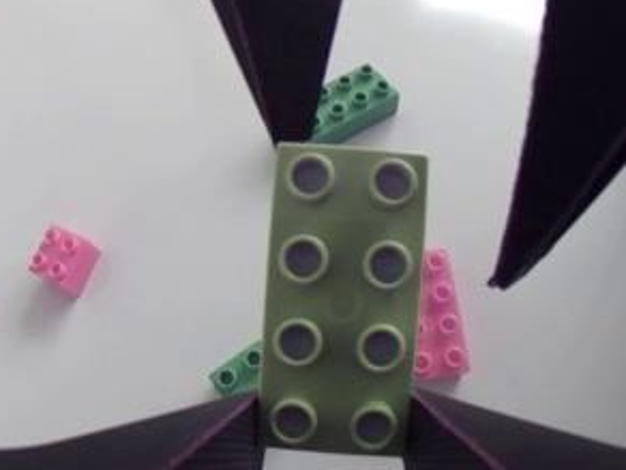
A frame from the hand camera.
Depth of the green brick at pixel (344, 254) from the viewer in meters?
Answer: 0.095 m.
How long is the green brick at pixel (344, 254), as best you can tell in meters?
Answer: 0.061 m.
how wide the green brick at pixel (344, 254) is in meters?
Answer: 0.029 m.
